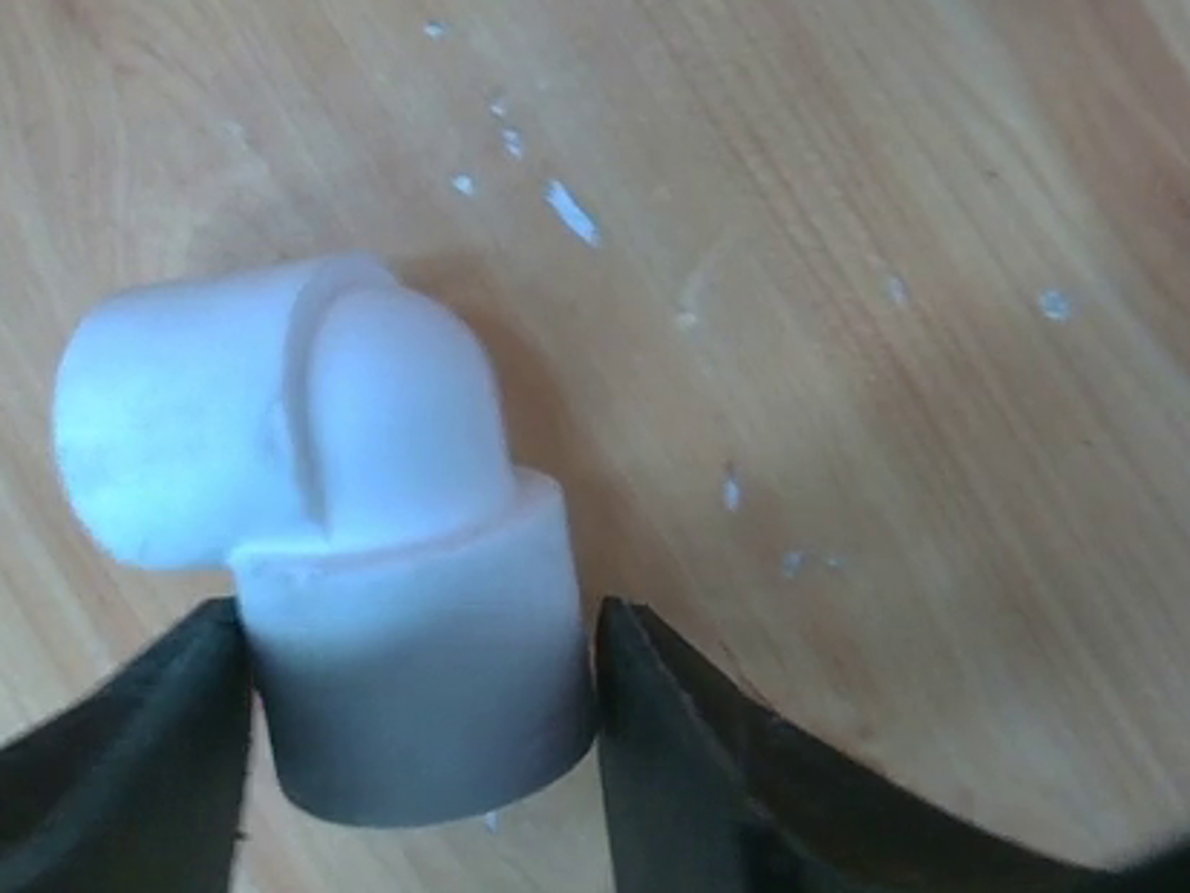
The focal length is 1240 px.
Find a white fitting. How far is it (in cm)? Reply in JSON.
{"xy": [280, 424], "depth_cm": 12.1}
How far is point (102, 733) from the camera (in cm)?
10.2
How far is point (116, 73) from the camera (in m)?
0.158
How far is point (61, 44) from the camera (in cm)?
15.9
